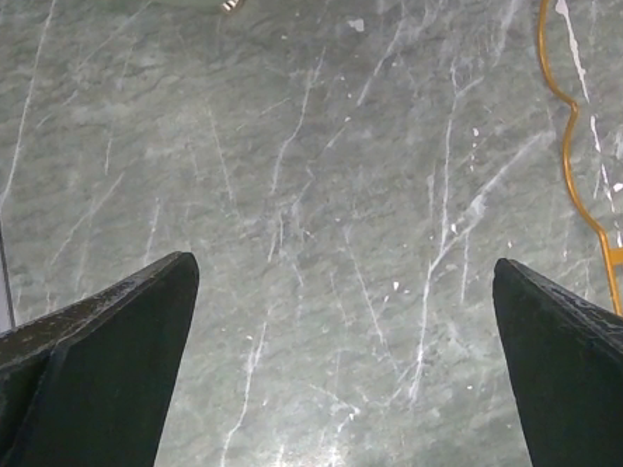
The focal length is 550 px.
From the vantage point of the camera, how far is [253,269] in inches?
18.04

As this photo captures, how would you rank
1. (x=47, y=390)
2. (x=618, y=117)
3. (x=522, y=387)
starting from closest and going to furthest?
(x=47, y=390) → (x=522, y=387) → (x=618, y=117)

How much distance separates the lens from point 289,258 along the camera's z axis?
45.7 centimetres

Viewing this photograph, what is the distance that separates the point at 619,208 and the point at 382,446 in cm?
27.9

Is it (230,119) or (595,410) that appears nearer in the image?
(595,410)

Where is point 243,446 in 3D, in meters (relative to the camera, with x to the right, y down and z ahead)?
(-0.054, 0.171, 0.458)

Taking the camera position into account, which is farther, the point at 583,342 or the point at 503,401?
the point at 503,401

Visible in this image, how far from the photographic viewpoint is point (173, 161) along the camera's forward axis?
46.2 centimetres

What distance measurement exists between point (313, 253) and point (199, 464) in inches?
7.58

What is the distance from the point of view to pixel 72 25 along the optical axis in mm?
468

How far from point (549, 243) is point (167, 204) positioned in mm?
319

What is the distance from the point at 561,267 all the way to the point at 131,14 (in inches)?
16.59

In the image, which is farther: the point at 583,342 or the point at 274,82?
the point at 274,82

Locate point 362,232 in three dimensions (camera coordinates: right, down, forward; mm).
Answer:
(43, -2, 454)

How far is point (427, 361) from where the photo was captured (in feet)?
1.48

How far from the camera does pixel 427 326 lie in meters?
0.45

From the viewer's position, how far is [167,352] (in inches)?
5.21

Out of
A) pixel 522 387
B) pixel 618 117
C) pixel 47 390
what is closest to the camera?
pixel 47 390

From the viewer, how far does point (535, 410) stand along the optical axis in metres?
0.12

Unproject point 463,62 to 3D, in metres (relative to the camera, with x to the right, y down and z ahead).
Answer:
(0.130, -0.146, 0.451)

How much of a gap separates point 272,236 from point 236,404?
139mm

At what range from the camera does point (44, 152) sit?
1.535ft

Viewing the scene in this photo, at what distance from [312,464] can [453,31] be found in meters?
0.38
